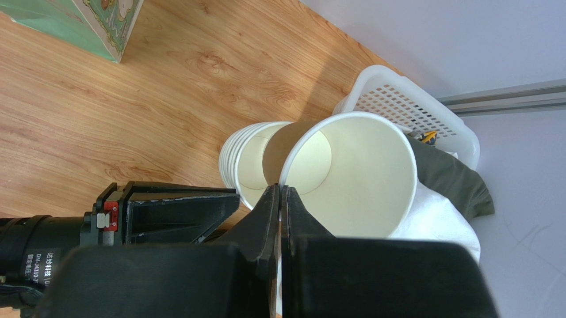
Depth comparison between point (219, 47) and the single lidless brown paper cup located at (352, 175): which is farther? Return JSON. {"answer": "point (219, 47)"}
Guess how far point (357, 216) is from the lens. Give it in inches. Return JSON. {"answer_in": 7.6}
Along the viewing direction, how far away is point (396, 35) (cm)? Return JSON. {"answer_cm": 43.1}
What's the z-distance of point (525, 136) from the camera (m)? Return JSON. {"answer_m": 0.417}
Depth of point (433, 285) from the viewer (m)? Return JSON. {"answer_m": 0.031}
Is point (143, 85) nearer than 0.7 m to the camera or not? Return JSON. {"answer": true}
